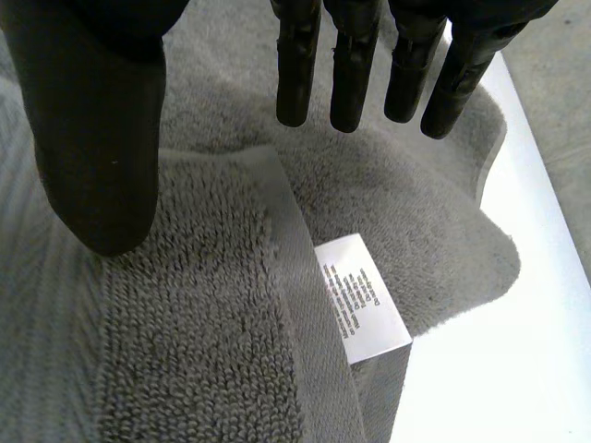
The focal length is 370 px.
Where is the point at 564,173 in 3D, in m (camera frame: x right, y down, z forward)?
(0.431, -0.072, 0.570)

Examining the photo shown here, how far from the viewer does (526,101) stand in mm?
625

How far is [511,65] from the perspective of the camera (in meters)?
0.651

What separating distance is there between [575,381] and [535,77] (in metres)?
0.491

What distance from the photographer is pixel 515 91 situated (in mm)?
632

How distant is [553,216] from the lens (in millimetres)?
541

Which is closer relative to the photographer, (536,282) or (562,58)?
(536,282)

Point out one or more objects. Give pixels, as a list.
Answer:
- white label (362, 297)

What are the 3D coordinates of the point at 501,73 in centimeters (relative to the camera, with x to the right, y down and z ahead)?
(36.2, -25.1, 62.3)

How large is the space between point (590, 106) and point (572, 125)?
0.033 m

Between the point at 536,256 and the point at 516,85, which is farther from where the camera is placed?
the point at 516,85

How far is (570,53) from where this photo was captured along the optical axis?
1.914ft

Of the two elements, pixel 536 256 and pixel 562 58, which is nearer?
pixel 536 256

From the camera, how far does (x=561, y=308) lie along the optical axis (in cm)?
44.0

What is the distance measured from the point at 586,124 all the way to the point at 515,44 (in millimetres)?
201

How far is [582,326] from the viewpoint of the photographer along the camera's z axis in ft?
1.488

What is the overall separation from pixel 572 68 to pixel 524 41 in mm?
104

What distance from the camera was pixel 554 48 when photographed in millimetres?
602
